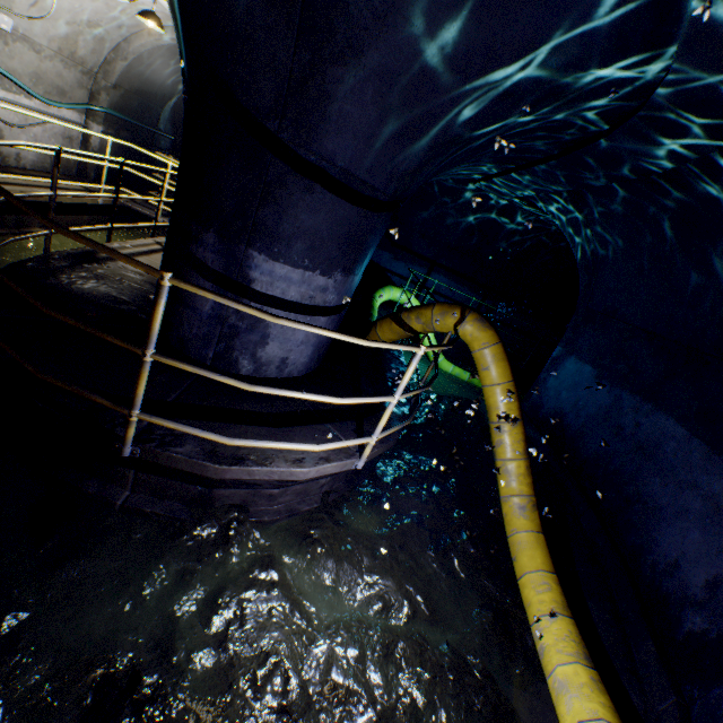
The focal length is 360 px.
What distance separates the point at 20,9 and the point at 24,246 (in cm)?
381

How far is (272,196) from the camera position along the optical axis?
312 centimetres

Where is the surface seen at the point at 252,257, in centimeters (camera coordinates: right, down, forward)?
(-101, -97, 335)

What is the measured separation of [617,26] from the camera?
242 centimetres

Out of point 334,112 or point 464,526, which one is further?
point 464,526

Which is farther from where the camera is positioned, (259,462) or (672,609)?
(672,609)

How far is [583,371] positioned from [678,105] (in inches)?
188

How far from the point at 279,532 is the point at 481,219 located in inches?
396

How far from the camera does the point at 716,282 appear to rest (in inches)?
175

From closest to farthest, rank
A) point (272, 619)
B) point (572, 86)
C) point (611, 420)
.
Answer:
point (272, 619) → point (572, 86) → point (611, 420)

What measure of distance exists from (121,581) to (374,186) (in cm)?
375

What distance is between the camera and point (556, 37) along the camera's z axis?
2.52 metres

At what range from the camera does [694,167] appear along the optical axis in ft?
12.6

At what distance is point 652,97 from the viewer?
2977 millimetres

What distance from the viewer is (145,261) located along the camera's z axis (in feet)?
18.4

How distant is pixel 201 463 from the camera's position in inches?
102

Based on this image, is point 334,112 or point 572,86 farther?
point 572,86

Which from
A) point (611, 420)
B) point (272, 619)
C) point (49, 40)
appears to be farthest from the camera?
point (49, 40)

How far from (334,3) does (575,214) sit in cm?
631

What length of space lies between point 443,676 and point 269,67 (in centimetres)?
467

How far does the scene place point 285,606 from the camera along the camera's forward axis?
2641mm

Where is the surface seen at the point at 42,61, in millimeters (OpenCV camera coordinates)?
(-5980, -5620, 6773)

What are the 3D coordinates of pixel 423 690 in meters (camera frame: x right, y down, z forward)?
(0.44, 2.36, 2.59)
